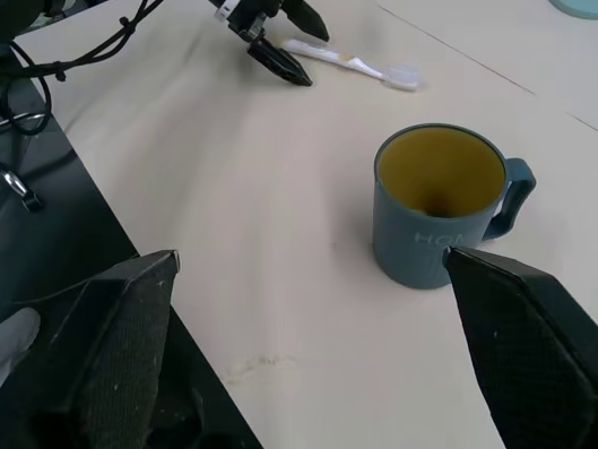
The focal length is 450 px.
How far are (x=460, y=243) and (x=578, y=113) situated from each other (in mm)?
251

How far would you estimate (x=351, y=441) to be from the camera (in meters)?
0.284

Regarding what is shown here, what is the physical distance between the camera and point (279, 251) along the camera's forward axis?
36.9 cm

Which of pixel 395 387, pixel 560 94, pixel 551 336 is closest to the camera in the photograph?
pixel 551 336

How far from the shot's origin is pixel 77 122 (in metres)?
0.482

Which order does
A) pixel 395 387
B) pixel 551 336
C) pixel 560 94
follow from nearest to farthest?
pixel 551 336
pixel 395 387
pixel 560 94

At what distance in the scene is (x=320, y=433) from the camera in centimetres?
28.9

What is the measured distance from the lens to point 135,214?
0.407 meters

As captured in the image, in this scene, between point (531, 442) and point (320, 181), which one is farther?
point (320, 181)

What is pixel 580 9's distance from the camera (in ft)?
1.681

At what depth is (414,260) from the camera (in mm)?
300

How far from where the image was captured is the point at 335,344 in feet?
1.052

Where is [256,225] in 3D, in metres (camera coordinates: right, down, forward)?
(-0.038, 0.001, 0.388)

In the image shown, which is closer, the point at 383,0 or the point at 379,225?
the point at 379,225

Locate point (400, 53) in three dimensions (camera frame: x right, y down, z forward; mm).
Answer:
(114, -192, 501)

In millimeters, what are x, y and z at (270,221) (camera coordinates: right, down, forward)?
(-25, -3, 388)

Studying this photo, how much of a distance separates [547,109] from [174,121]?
1.233ft

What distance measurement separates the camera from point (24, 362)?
60mm

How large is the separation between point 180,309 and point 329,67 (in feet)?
1.008

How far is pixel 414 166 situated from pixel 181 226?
20.7 centimetres

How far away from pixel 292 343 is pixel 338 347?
3.4cm

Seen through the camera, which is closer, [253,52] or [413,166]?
[413,166]
